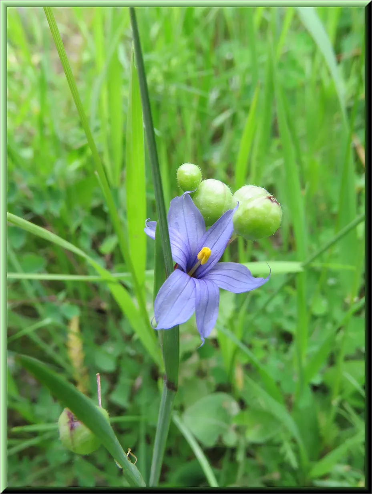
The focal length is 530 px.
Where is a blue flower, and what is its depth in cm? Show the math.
Location: (198, 268)
Edge pixels: (189, 193), (202, 342)
Apparent span = sqrt((202 - 189)^2 + (342 - 193)^2) = 150 px
Real span: about 1.5 cm
Distance = focal length * real span / apparent span = 530 * 1.5 / 150 = 5.3 cm
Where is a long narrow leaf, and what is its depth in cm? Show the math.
Location: (135, 177)
Edge pixels: (133, 49), (141, 286)
Apparent span = sqrt((141 - 133)^2 + (286 - 49)^2) = 237 px
Real span: about 3.0 cm
Distance = focal length * real span / apparent span = 530 * 3.0 / 237 = 6.7 cm
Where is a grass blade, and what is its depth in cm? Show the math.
Location: (167, 266)
Edge pixels: (129, 7), (157, 480)
Apparent span = sqrt((157 - 129)^2 + (480 - 7)^2) = 474 px
Real span: about 4.7 cm
Distance = focal length * real span / apparent span = 530 * 4.7 / 474 = 5.3 cm
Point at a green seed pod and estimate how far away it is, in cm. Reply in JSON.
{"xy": [256, 213], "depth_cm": 5.5}
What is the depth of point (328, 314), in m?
0.098
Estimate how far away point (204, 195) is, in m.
0.056
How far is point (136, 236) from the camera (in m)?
0.069
